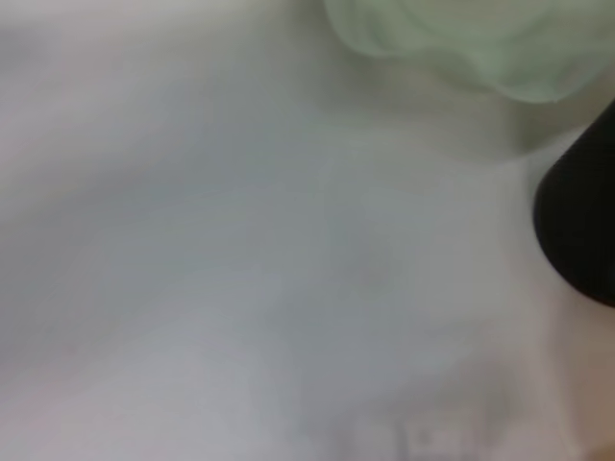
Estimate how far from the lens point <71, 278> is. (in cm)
24.6 cm

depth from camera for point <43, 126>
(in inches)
10.7 in

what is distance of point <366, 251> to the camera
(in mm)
256 mm

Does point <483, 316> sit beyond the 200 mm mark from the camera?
yes

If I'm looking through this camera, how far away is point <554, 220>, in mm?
245 mm

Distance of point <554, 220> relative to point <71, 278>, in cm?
20.4 cm

